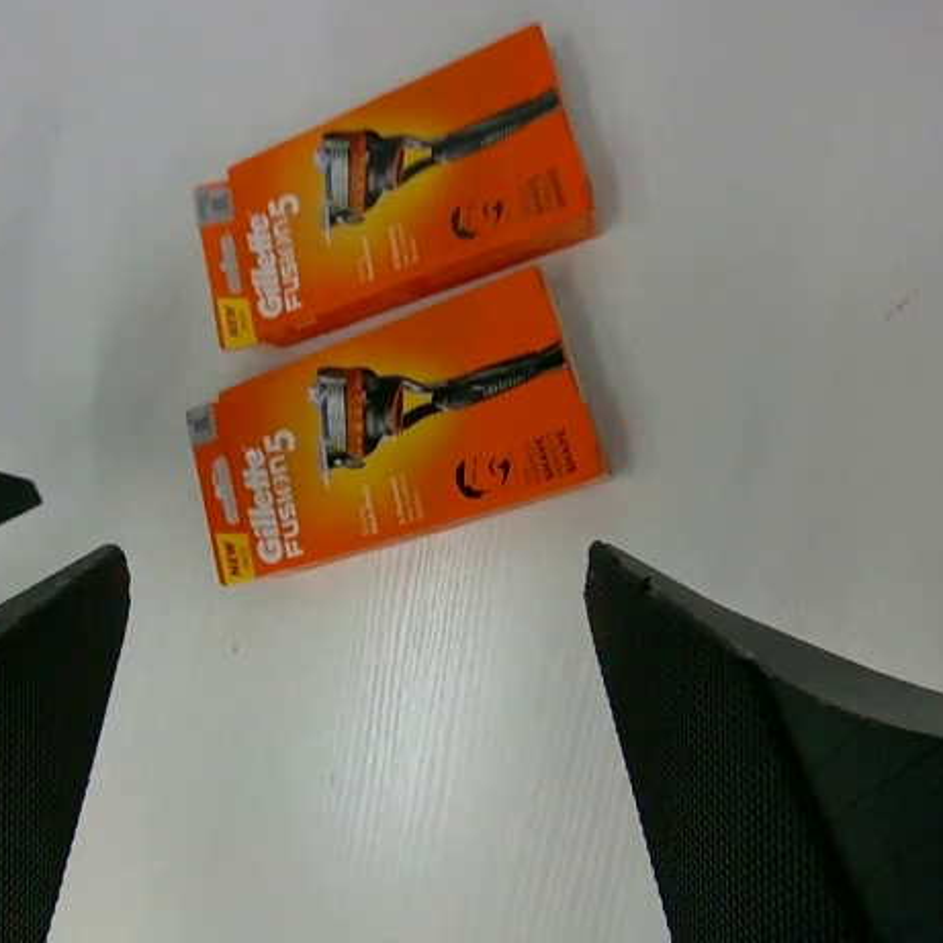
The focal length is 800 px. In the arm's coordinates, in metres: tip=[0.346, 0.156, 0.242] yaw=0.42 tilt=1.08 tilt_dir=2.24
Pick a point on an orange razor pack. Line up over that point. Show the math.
Orange razor pack: pixel (451, 181)
Where the gripper would land: (574, 574)
Gap right in the picture ≈ -0.042 m
Gap up in the picture ≈ 0.184 m
Picture right, in the arm's axes = (cos(yaw), sin(yaw)) = (cos(0.42), sin(0.42)) = (0.913, 0.408)
Picture up, in the arm's axes = (-sin(yaw), cos(yaw)) = (-0.408, 0.913)
Move = gap right × picture right + gap up × picture up = -0.042 × (0.913, 0.408) + 0.184 × (-0.408, 0.913) = (-0.113, 0.151) m
Goal = tip + move = (0.346, 0.156) + (-0.113, 0.151) = (0.233, 0.307) m
Length of the move = √((-0.113)² + 0.151²) = 0.189 m
Lined up before moving (within 0.02 m)? 0.189 ≥ 0.02, so no
